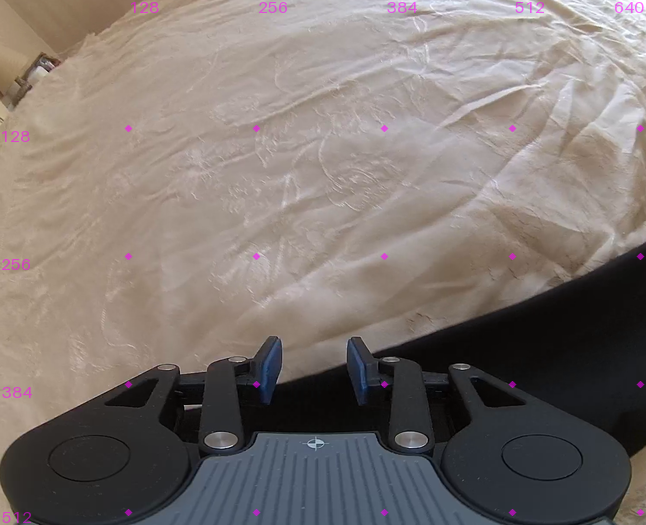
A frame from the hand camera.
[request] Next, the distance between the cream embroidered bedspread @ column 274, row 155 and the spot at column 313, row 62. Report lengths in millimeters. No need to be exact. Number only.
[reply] 132
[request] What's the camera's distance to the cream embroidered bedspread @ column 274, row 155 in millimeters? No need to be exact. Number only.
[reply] 255
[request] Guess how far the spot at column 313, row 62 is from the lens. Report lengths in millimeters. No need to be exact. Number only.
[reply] 291
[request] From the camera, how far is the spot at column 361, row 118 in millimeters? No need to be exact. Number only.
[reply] 245
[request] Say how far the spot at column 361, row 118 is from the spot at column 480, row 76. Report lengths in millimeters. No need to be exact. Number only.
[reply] 125
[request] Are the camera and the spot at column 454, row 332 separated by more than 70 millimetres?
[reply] Yes
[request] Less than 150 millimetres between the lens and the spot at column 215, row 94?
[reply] No
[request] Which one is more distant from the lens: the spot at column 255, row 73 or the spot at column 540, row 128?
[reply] spot at column 255, row 73
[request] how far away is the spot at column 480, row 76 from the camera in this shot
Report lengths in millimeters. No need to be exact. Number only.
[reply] 230
